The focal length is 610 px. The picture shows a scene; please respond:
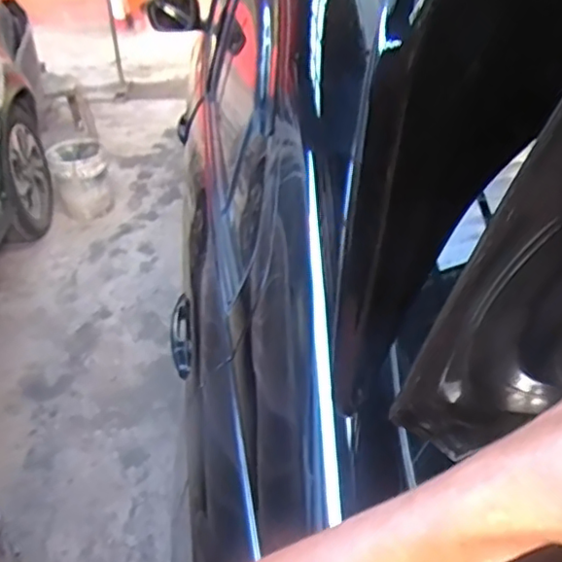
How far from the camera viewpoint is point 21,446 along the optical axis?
5.945 ft

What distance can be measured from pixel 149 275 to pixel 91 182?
59.4 centimetres

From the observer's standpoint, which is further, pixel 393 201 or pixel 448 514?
pixel 393 201

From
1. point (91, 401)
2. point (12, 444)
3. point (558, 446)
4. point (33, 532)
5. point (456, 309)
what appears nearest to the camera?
point (558, 446)

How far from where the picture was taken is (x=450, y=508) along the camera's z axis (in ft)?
0.76

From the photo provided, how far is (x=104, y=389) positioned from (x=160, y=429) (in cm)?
24.7

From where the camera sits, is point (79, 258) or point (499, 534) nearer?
point (499, 534)

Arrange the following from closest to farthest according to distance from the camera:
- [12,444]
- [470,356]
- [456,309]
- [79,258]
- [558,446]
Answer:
[558,446] → [456,309] → [470,356] → [12,444] → [79,258]

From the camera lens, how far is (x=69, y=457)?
1.77m

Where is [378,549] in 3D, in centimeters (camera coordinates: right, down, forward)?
(4.1, 11.3, 24.3)

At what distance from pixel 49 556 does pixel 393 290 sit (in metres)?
1.62

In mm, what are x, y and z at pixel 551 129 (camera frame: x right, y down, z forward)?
(85, -46, 200)

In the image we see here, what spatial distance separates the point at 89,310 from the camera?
2.38 metres

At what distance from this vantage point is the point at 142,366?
7.031 feet

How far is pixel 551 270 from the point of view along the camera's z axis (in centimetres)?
25.6

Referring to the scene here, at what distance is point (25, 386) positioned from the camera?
2.07m

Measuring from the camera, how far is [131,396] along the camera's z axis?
2030 millimetres

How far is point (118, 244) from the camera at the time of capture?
107.52 inches

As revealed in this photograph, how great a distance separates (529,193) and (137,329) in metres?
2.12

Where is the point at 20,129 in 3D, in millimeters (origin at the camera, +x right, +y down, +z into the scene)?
(-1068, -609, 2553)

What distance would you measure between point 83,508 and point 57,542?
4.46 inches

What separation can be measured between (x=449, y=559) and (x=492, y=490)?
0.04 m

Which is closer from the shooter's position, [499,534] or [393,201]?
[499,534]
